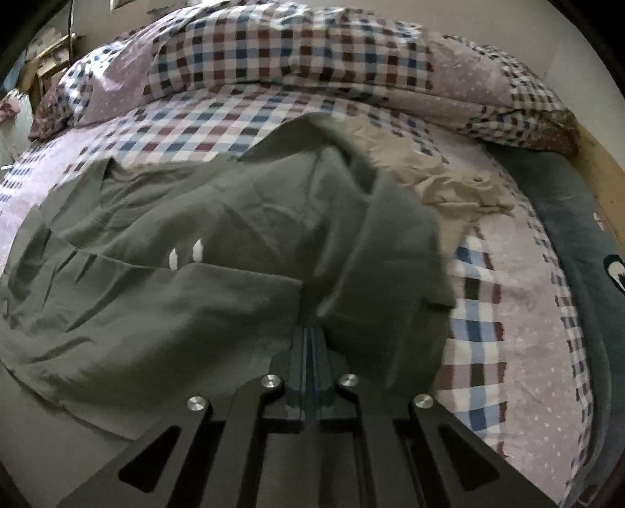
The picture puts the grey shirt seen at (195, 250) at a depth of 5.9in.
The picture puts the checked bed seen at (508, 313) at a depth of 8.8in.
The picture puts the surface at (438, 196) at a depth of 10.2in.
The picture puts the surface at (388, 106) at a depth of 17.1in.
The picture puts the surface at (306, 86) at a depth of 16.1in.
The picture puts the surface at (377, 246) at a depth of 4.5in.
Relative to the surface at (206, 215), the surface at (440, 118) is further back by 11.6in.
